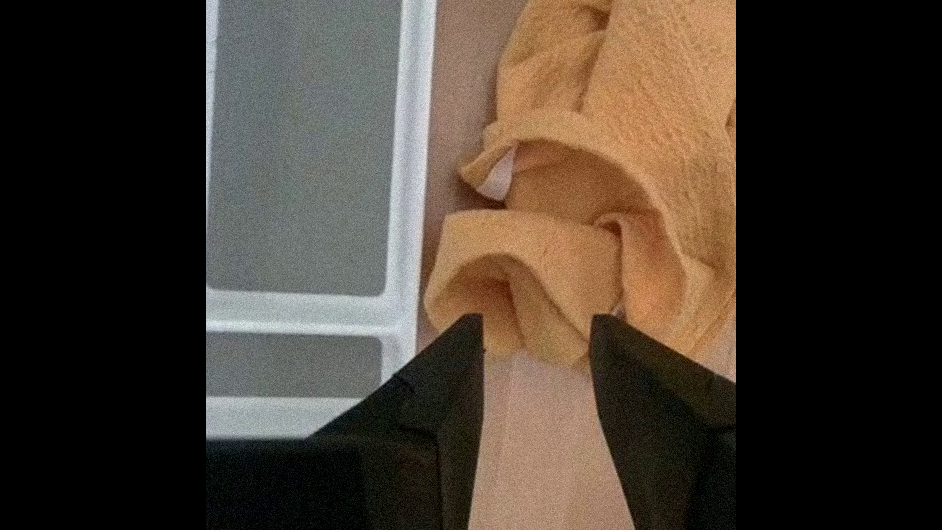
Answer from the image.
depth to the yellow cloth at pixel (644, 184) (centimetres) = 21.3
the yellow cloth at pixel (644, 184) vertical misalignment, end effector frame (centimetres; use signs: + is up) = +1.1
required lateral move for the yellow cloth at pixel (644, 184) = right
